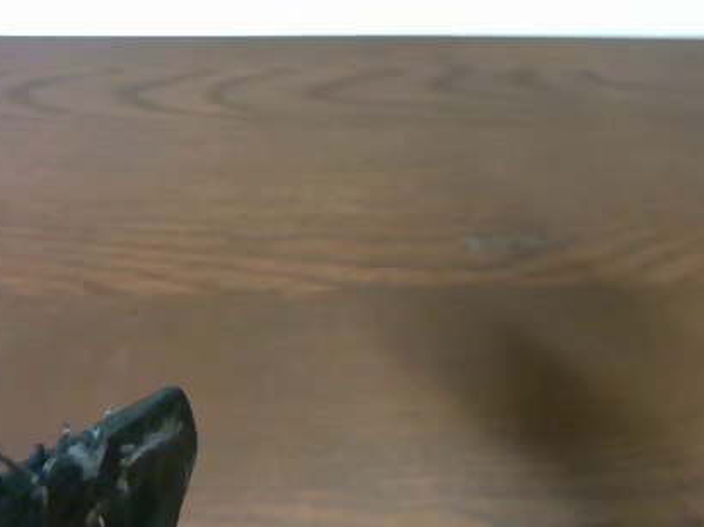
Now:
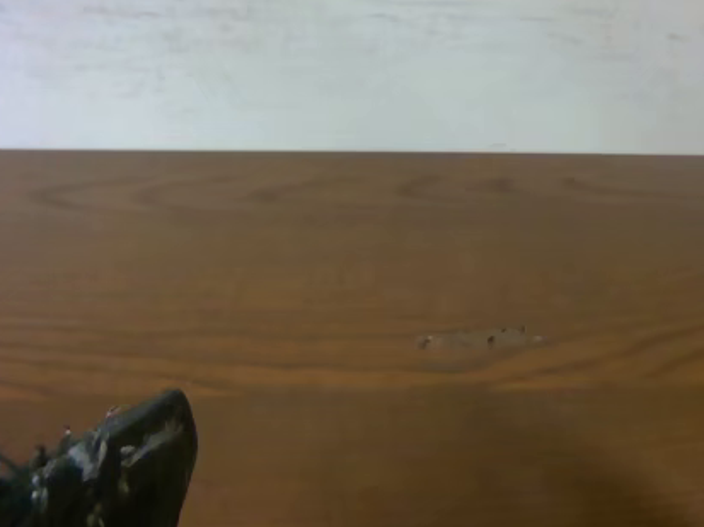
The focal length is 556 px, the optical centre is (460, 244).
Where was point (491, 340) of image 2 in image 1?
[517, 244]
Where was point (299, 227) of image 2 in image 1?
[355, 129]
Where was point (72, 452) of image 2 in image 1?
on the gripper
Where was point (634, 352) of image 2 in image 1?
[622, 254]
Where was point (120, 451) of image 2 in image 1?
on the gripper
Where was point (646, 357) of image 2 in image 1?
[630, 258]
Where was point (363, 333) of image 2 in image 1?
[420, 236]
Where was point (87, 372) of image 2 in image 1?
[227, 268]
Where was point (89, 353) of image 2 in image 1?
[223, 253]
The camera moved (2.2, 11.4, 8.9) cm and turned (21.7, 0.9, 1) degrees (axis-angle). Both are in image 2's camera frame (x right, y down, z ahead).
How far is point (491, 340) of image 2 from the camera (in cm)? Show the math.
In image 1: (517, 244)
Lens distortion: small
Corrected for the turn = (517, 244) rotated by (-21.7, -0.9, -1) degrees = (514, 464)
Parallax in y = 464 - 340 = 124 px
Pixels from centre = 464 - 244 = 220 px
Depth = (focal length * move down - pixels from centre * move ahead) / parallax = (556 * 11.4 - 220 * 8.9) / 124 = (6338.4 - 1958) / 124 = 4380.4 / 124 = 35.3 cm
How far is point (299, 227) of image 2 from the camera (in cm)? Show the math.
In image 1: (355, 129)
Lens distortion: small
Corrected for the turn = (355, 129) rotated by (-21.7, -0.9, -1) degrees = (346, 344)
Parallax in y = 344 - 227 = 117 px
Pixels from centre = 344 - 244 = 100 px
Depth = (focal length * move down - pixels from centre * move ahead) / parallax = (556 * 11.4 - 100 * 8.9) / 117 = (6338.4 - 890) / 117 = 5448.4 / 117 = 46.6 cm
